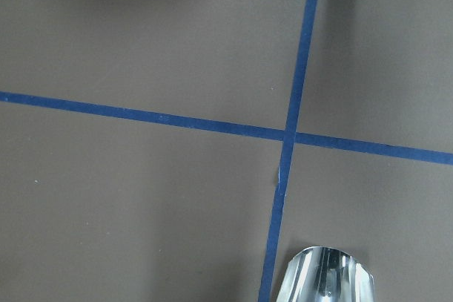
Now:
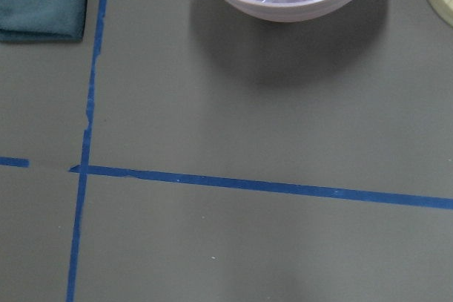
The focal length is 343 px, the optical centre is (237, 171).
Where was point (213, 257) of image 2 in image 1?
[36, 180]
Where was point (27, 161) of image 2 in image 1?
out of view
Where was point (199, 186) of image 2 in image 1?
[28, 106]
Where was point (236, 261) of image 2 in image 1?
[59, 185]
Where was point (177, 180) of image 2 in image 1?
[6, 99]
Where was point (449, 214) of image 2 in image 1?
[267, 144]
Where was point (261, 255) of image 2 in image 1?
[83, 180]
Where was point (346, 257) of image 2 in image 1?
[166, 184]
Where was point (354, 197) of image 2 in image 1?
[178, 123]
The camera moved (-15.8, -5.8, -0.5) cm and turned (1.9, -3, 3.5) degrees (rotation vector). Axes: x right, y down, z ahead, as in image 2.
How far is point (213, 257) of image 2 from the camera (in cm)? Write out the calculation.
Match in image 1: (36, 180)
Lens distortion: small
With the camera's turn undone = (36, 180) rotated by (-1.9, 3, -3.5) degrees = (60, 202)
Parallax in x = 60 - 213 = -153 px
Pixels from centre = 60 - 237 = -177 px
Depth = (focal length · move right - pixels from centre · move ahead) / parallax = (343 · (-15.8) - (-177) · (-0.5)) / (-153) = (-5419.4 - 88.5) / (-153) = -5507.9 / (-153) = 36.0 cm
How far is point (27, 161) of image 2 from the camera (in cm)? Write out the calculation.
Match in image 1: out of view, so can't triangulate
Depth ≈ 40.3 cm
